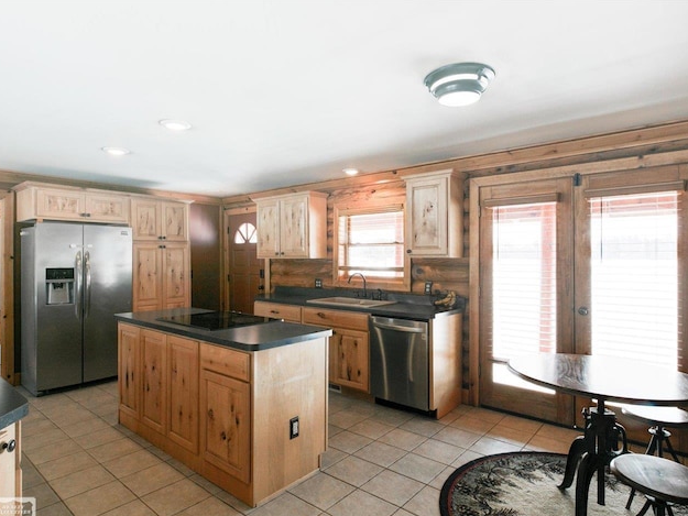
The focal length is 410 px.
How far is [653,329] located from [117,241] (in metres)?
5.16

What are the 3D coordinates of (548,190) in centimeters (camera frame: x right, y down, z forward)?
(173, -57, 350)

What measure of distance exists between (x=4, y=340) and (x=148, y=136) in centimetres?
305

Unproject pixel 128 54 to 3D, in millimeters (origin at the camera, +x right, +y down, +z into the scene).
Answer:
(-1019, -961, 1954)

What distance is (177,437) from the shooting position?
9.15ft

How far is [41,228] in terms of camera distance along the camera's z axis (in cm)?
415

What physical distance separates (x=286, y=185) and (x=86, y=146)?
2422mm

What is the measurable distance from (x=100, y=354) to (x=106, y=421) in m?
1.30

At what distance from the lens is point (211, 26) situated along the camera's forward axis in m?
1.73

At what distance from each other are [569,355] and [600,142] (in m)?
1.68

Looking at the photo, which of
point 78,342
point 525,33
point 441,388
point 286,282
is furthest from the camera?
point 286,282

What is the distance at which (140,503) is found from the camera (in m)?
2.33

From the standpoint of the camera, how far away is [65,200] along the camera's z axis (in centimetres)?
446

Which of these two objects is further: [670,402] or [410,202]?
[410,202]

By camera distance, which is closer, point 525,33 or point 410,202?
point 525,33

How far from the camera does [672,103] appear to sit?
8.40 ft

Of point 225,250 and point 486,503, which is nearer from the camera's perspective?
point 486,503

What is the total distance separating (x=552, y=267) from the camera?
349cm

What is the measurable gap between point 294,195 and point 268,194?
105 cm

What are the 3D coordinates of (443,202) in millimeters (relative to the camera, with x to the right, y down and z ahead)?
(908, -504, 3794)

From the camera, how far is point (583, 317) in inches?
131

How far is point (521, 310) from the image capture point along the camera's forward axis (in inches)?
143

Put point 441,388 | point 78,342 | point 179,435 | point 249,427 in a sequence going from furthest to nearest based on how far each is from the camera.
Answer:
point 78,342
point 441,388
point 179,435
point 249,427
